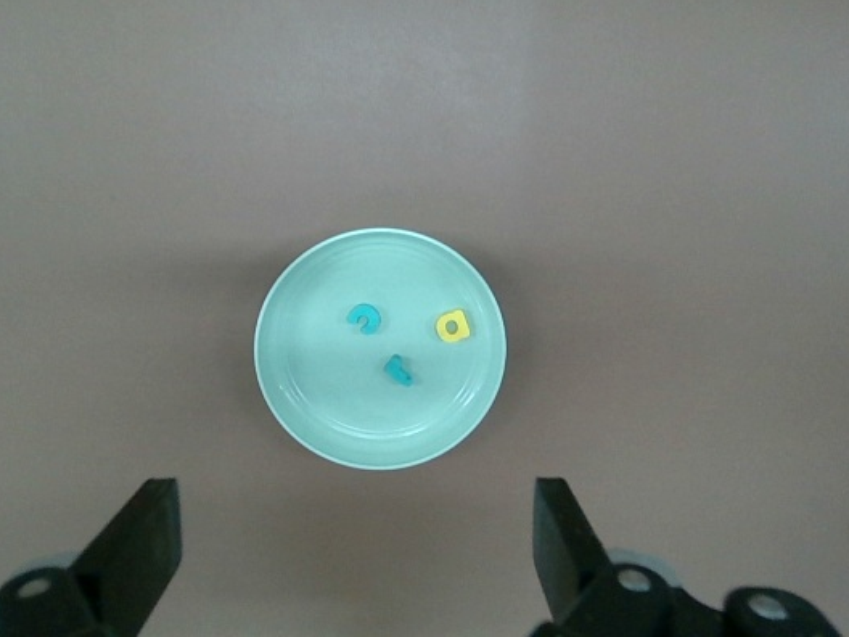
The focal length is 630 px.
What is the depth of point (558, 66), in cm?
48.2
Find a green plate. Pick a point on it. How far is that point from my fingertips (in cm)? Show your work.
Where the fingertips would meet: pixel (358, 493), depth ~ 16.4 cm
Green plate: pixel (372, 394), depth ~ 51.4 cm
Forward = object depth - fingertip depth = 51.4 - 16.4 = 35.0 cm
Right of the fingertips ~ -1.0 cm
Down from the fingertips ~ 5.0 cm
Straight-line distance = sqrt(forward**2 + right**2 + down**2) = sqrt(35.0**2 + (-1.0)**2 + 5.0**2) = 35.4 cm
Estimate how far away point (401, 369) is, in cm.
50.7
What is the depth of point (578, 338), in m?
0.518
